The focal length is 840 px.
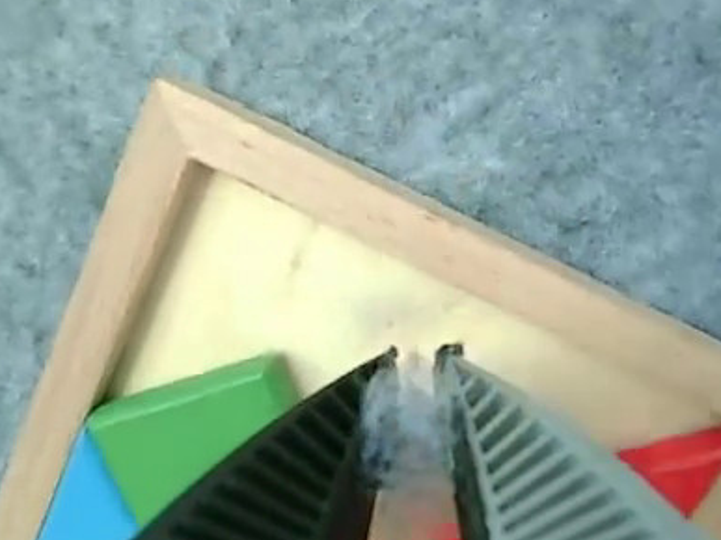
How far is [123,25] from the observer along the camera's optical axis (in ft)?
0.45

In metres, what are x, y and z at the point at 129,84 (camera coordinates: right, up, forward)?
(-0.037, 0.030, 0.140)

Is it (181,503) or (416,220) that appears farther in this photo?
(416,220)

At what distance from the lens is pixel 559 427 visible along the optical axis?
0.11 metres

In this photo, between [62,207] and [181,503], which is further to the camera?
[62,207]

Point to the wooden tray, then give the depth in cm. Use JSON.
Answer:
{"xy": [470, 265], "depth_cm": 13.5}

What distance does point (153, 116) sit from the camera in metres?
0.13

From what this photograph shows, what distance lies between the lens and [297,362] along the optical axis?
5.88 inches

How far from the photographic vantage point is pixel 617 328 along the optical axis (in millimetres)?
135

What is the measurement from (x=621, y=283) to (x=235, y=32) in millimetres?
75

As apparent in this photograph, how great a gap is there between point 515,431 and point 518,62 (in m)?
0.06

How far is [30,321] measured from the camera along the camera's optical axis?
15.7 centimetres

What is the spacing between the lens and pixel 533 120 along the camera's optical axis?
13.1 cm

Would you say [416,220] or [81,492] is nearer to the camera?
[416,220]

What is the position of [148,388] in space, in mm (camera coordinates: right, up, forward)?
(-38, -21, 155)

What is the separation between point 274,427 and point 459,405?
1.01 inches

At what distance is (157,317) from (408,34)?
65 millimetres

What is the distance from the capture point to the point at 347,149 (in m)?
0.14
